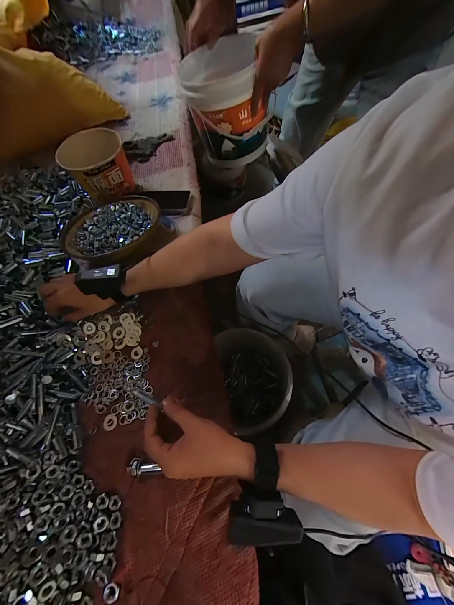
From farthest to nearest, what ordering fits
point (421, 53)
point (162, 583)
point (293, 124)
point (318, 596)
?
point (293, 124), point (421, 53), point (318, 596), point (162, 583)

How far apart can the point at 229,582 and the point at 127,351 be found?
323 mm

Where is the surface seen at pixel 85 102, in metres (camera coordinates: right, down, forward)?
(-0.440, -0.623, 0.735)

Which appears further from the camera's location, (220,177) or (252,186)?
(252,186)

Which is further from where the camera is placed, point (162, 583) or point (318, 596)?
point (318, 596)

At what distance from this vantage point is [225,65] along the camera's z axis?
590 millimetres

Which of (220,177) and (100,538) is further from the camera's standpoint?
(220,177)

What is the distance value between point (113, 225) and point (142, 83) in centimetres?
77.6

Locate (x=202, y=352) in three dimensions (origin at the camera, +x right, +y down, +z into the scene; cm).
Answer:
(-4.5, 9.2, 43.3)

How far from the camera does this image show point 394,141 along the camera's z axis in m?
0.167

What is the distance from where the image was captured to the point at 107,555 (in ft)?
0.913

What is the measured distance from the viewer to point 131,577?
10.64 inches

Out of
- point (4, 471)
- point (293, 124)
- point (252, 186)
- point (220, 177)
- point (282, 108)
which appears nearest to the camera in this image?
point (4, 471)

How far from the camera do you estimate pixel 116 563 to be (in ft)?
0.907

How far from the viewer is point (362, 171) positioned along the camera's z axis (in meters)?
0.182

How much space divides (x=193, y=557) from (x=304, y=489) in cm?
15.9

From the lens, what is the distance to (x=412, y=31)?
0.433 metres

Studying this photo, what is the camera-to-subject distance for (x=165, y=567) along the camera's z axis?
0.894ft

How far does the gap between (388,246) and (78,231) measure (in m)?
0.533

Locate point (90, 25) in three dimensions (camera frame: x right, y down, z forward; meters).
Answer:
(-0.651, -1.325, 1.126)

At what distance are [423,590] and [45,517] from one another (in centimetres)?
60.7

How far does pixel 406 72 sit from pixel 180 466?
2.616 feet

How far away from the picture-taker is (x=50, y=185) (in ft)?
2.043
